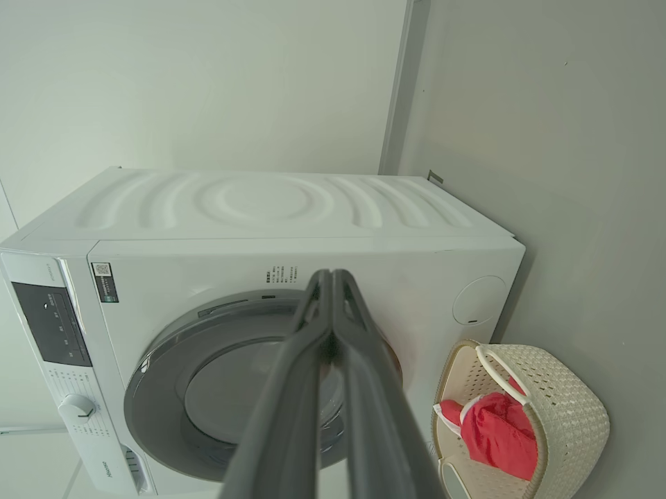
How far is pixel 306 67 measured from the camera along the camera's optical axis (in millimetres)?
734

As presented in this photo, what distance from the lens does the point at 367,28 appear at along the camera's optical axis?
730mm

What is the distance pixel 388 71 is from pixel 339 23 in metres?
0.153

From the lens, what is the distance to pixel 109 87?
0.665 m

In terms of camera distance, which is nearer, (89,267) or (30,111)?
(89,267)

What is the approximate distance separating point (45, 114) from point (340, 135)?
637mm

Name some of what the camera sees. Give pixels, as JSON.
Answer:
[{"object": "ribbed side panel", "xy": [263, 204]}]

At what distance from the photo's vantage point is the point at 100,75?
0.652 m

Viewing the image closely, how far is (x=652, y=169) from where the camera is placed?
319 millimetres

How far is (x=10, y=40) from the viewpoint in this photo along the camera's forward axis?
23.35 inches

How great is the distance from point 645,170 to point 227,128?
719 mm

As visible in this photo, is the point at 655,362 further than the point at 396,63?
No

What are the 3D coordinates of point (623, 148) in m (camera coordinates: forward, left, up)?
(0.346, -0.292, 0.102)

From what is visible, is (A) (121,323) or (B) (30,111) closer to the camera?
(A) (121,323)

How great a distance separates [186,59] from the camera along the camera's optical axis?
0.674 metres

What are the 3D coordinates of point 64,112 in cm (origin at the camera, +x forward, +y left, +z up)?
(66.8, 56.0, 28.6)

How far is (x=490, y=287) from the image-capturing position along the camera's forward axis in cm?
46.2

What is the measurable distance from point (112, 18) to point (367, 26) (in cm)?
51.1
